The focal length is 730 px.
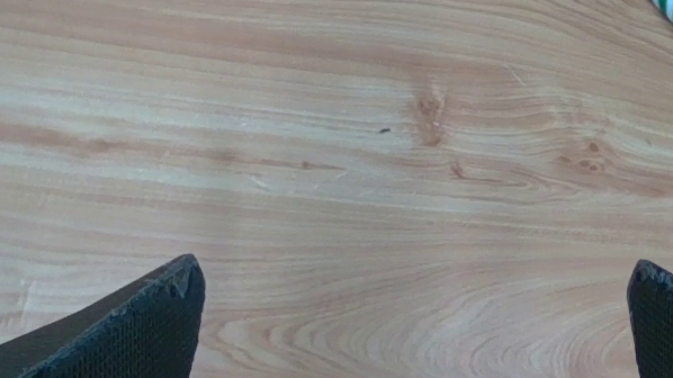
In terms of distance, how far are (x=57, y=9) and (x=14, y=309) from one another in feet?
0.461

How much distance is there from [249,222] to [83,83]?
0.100 m

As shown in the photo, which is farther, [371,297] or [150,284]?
[371,297]

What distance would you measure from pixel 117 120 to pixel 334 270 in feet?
0.404

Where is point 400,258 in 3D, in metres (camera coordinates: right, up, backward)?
(0.032, -0.034, -0.356)

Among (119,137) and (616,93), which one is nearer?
(119,137)

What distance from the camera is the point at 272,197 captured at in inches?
13.96

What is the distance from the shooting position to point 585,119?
0.384m

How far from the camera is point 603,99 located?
388mm

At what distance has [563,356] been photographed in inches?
14.01

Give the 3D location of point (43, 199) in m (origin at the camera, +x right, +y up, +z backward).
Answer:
(-0.129, -0.005, -0.341)

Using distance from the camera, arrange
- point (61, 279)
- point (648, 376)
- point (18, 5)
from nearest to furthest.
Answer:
point (648, 376) < point (61, 279) < point (18, 5)

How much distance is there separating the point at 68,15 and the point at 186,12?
54 mm

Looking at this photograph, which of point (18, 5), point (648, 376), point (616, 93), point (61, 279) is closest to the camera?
point (648, 376)

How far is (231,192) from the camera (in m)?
0.352

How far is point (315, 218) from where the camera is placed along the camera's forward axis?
0.355m

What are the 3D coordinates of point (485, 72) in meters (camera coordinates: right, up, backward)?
(0.080, 0.062, -0.382)

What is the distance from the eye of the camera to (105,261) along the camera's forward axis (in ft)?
1.112

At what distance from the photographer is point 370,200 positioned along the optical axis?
0.360m

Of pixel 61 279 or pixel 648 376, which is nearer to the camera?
pixel 648 376

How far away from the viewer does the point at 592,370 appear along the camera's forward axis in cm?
35.6

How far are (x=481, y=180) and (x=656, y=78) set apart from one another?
124 mm

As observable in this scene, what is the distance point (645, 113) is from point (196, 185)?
0.243m
